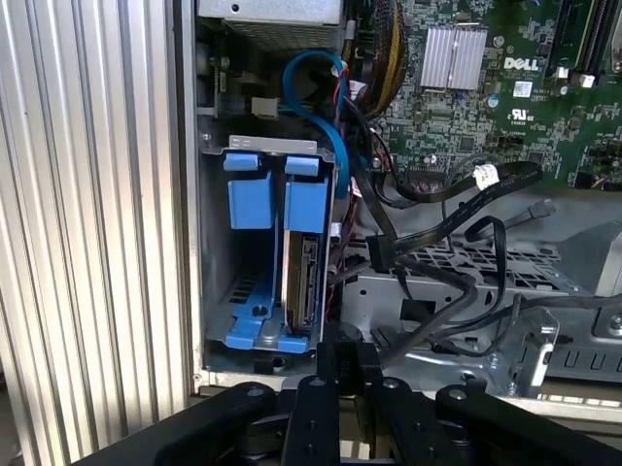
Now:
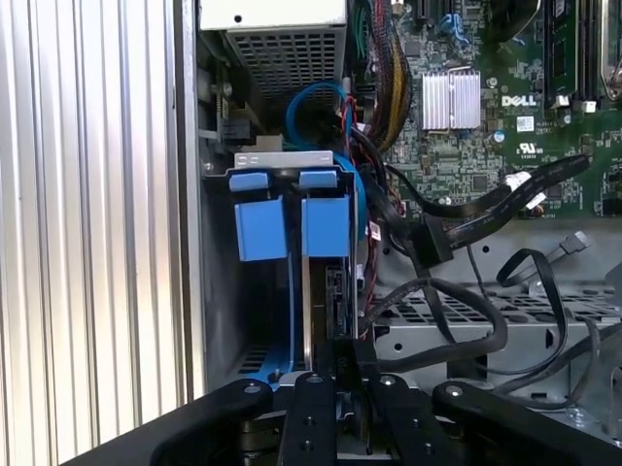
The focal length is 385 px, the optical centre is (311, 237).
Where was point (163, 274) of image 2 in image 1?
[166, 198]
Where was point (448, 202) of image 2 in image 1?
[433, 160]
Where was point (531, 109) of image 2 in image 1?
[531, 74]
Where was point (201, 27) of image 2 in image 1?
[200, 14]
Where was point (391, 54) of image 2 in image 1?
[391, 22]
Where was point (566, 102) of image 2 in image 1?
[565, 75]
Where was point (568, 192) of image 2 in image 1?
[547, 161]
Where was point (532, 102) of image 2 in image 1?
[534, 67]
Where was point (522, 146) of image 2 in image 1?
[514, 111]
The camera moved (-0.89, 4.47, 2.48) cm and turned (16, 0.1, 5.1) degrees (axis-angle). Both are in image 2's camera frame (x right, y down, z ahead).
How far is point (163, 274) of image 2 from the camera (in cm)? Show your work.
Match in image 1: (166, 198)
Lens distortion: small
Without the rotation = (166, 198) rotated by (-16, -0.1, -5.1) degrees = (165, 320)
Disparity in y = 320 - 274 = 46 px
Pixels from centre = 320 - 237 = 83 px
Depth = (focal length * move down - pixels from centre * move ahead) / disparity = (385 * 4.47 - 83 * 2.48) / 46 = (1720.95 - 205.84) / 46 = 1515.11 / 46 = 32.9 cm
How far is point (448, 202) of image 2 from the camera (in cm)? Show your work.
Match in image 1: (433, 160)
Lens distortion: small
Without the rotation = (433, 160) rotated by (-16, -0.1, -5.1) degrees = (427, 258)
Disparity in y = 258 - 202 = 56 px
Pixels from centre = 258 - 237 = 21 px
Depth = (focal length * move down - pixels from centre * move ahead) / disparity = (385 * 4.47 - 21 * 2.48) / 56 = (1720.95 - 52.08) / 56 = 1668.87 / 56 = 29.8 cm
